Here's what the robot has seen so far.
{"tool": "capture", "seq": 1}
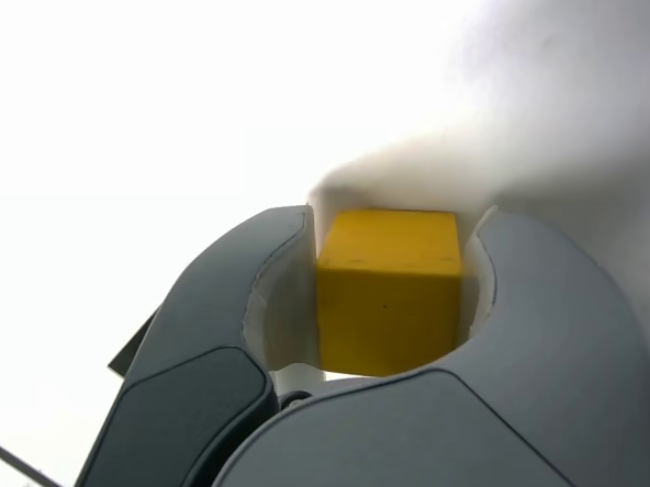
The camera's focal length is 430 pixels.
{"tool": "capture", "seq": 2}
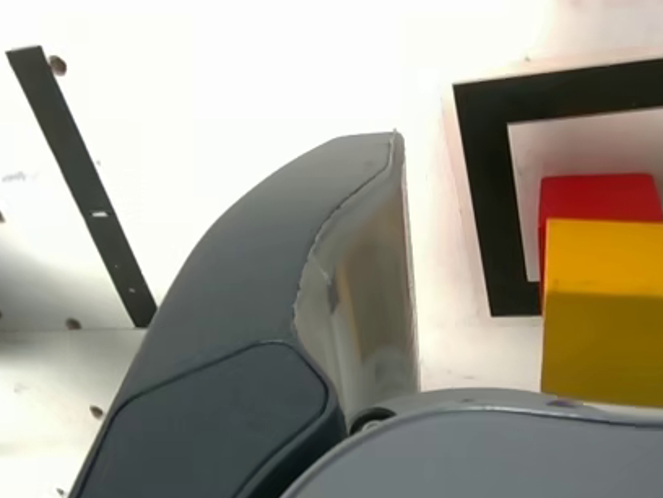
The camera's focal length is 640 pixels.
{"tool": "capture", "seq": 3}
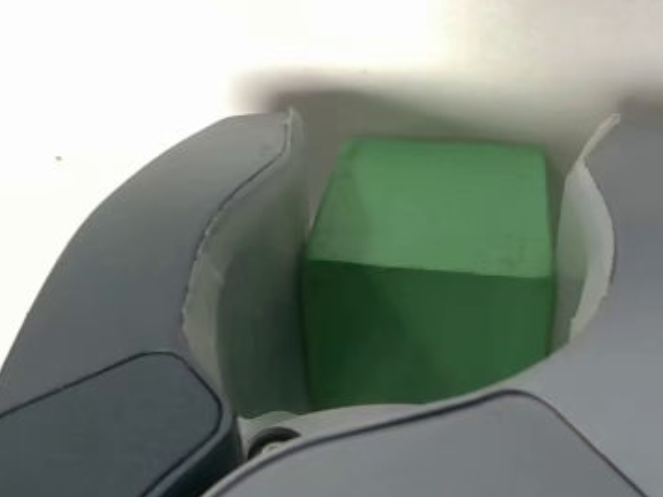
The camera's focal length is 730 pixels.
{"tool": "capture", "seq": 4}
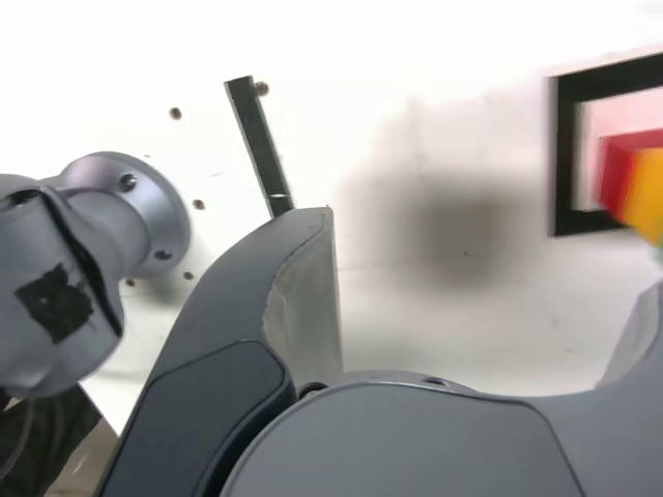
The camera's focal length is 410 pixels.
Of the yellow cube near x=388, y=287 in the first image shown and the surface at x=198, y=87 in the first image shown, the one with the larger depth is the surface at x=198, y=87 in the first image shown.
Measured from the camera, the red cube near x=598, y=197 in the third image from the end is 21 cm away.
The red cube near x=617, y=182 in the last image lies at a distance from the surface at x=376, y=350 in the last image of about 22 cm.
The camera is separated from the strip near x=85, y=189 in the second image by 31 cm.
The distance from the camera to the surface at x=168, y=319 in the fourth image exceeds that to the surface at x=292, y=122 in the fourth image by 11 cm.
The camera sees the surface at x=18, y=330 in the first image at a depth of 24 cm.
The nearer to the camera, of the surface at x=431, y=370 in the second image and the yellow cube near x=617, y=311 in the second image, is the yellow cube near x=617, y=311 in the second image.
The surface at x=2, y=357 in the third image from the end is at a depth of 40 cm.
